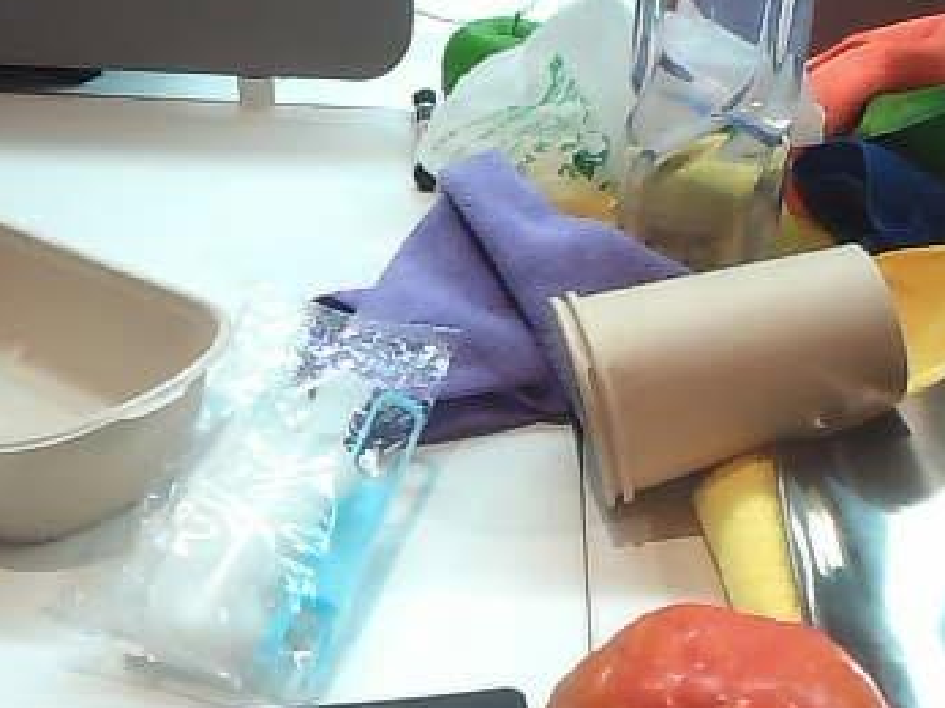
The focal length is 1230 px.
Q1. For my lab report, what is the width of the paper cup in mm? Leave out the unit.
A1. 57

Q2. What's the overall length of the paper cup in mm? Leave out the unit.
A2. 101

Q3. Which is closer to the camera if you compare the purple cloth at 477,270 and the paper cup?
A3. paper cup

